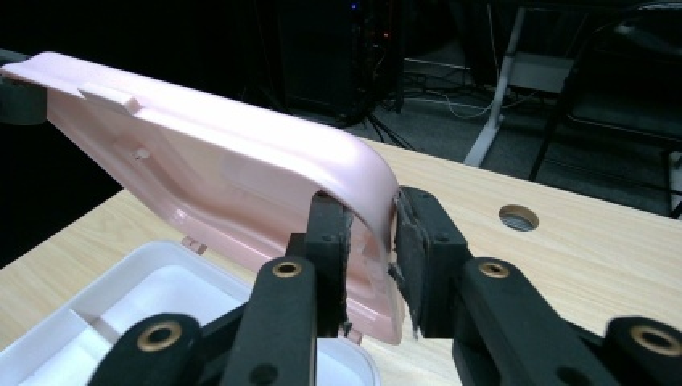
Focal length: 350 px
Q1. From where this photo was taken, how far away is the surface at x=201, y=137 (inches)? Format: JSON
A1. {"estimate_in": 4.4}

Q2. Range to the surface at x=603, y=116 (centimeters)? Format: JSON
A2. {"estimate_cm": 104.3}

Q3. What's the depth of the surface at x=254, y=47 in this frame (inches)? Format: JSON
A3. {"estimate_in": 58.1}

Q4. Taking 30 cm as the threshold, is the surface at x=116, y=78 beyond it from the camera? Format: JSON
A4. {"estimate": false}

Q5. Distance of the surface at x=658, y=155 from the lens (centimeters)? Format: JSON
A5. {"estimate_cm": 153.6}

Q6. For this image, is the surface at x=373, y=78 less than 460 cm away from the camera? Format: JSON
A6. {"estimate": true}

